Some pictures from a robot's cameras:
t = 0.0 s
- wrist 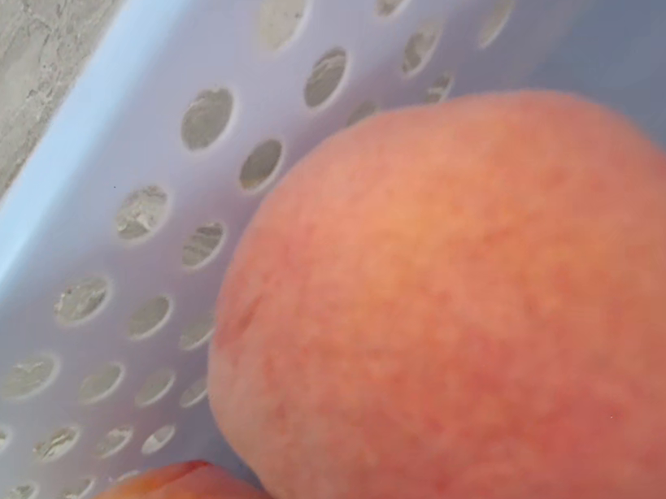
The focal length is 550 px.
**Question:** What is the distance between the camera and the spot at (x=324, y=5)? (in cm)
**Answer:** 7.0 cm from the camera.

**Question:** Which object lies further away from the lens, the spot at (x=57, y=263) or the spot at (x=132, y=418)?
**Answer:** Probably the spot at (x=132, y=418).

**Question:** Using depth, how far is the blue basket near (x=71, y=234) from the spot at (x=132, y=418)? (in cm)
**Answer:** approx 4.8 cm

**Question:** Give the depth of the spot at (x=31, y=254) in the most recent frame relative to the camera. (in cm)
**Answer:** Looks like 5.7 cm.

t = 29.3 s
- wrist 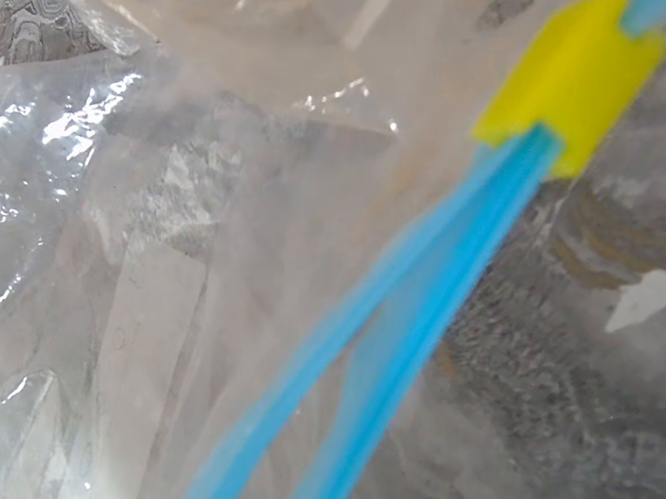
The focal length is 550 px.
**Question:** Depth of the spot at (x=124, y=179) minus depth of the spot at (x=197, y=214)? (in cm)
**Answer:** Looks like 3.3 cm.

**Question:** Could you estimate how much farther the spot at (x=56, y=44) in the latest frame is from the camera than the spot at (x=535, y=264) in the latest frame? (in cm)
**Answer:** The spot at (x=56, y=44) in the latest frame is 16.4 cm farther back.

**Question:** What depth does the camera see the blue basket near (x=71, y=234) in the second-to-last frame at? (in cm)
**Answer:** The depth is 6.0 cm.

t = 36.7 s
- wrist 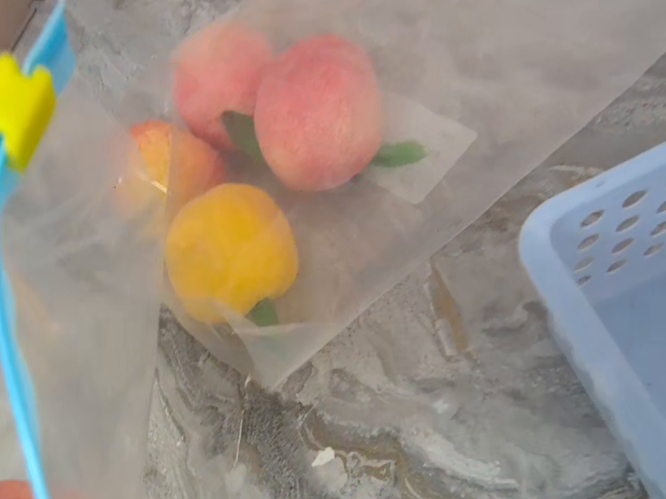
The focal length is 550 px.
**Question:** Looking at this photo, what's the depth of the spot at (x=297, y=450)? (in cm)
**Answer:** Roughly 28.3 cm from the viewpoint.

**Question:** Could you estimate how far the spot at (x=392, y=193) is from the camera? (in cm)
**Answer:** Estimated at 34.2 cm.

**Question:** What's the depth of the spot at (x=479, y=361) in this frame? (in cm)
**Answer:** Its depth is about 28.2 cm.

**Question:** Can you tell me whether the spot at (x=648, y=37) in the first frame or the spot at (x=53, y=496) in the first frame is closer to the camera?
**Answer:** The spot at (x=53, y=496) in the first frame, I think.

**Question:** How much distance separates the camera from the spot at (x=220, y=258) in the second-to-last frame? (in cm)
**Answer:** 18.2 cm.

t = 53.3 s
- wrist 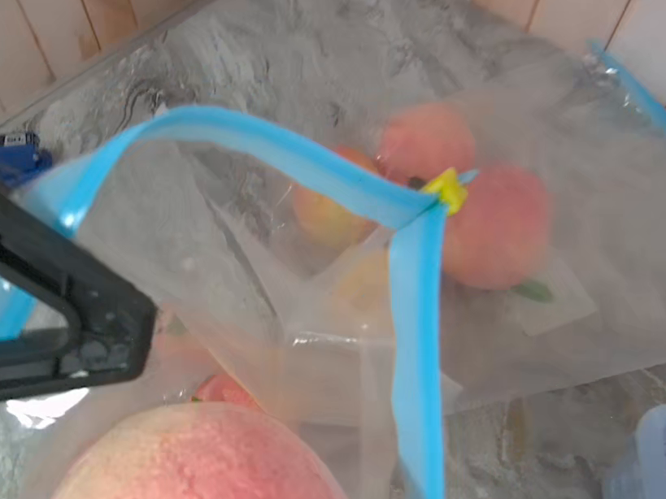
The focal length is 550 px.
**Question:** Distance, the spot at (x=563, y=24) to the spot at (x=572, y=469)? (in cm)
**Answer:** ~36.9 cm

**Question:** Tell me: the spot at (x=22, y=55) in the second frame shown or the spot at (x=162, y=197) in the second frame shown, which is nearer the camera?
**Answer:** The spot at (x=162, y=197) in the second frame shown is closer to the camera.

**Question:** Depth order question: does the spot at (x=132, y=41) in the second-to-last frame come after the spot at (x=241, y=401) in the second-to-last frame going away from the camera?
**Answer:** Yep

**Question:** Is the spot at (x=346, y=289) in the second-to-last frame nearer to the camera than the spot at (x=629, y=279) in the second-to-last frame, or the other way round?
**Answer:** I'd say the spot at (x=629, y=279) in the second-to-last frame.

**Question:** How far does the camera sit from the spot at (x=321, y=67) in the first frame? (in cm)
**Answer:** Close to 7.6 cm.

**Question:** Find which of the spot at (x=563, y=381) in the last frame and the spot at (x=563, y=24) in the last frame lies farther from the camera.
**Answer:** It would be the spot at (x=563, y=24) in the last frame.

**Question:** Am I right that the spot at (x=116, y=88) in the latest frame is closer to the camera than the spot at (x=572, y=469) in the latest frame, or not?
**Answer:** Nope

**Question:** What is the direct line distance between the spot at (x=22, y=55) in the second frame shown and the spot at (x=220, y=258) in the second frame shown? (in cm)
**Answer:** About 23.4 cm, straight-line.

